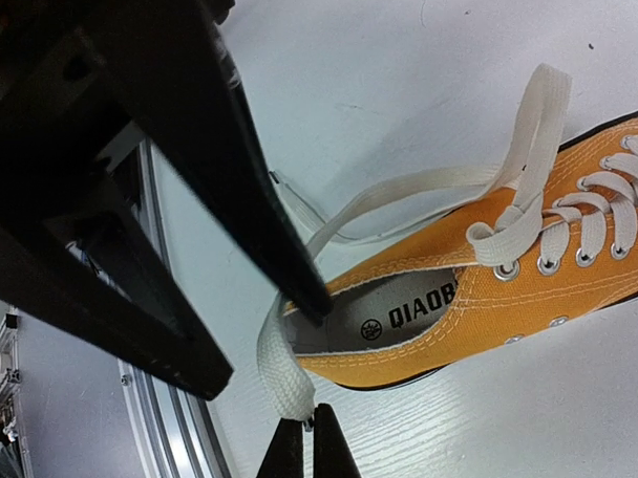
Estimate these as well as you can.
In this photo, of point [142, 379] and point [565, 435], the more distant one is point [142, 379].
Looking through the camera, point [359, 392] is about 20 centimeters away.
Looking at point [517, 30] and point [363, 39], what sits nearer the lens is point [517, 30].
Out of point [541, 27] and point [288, 81], closest to the camera is point [541, 27].
The distance separating point [288, 81] and point [142, 379] is roughly 30 centimeters.
